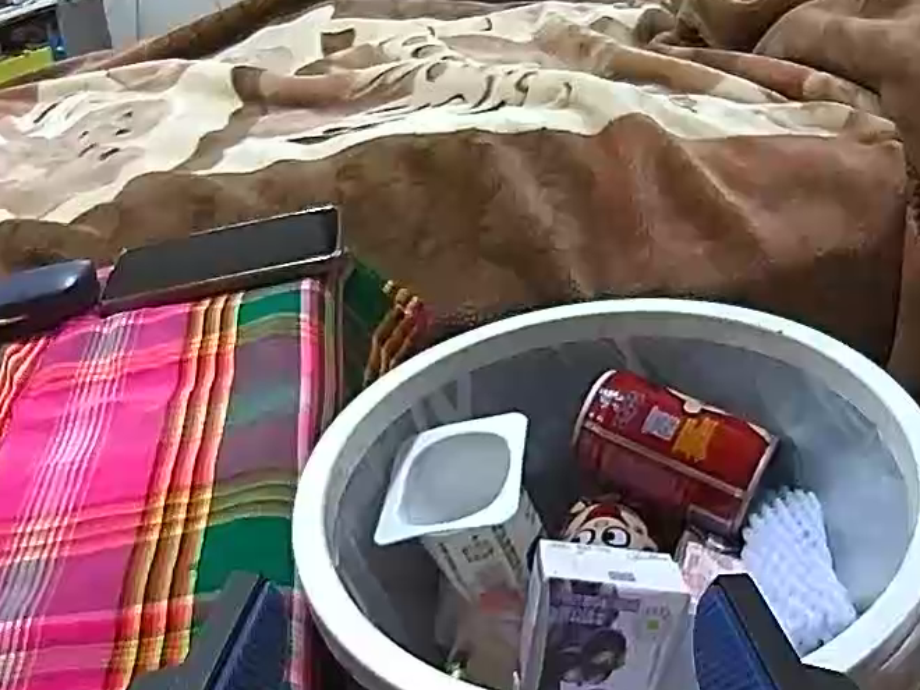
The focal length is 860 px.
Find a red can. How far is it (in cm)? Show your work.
Pixel: (676, 448)
Edge pixels: (579, 417), (759, 490)
Size in the image = √((759 − 579)² + (490 − 417)²) = 194 px
Physical size ≈ 8.5 cm
Depth = focal length × physical size ÷ size in the image = 860 × 8.5 ÷ 194 = 37.7 cm
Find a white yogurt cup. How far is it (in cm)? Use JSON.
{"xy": [455, 483], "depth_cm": 35.3}
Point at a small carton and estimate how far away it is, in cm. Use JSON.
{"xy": [604, 622], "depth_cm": 27.5}
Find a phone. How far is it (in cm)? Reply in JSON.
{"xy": [223, 257], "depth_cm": 51.9}
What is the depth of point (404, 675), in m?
0.237
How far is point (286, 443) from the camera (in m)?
0.356
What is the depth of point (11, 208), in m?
0.912
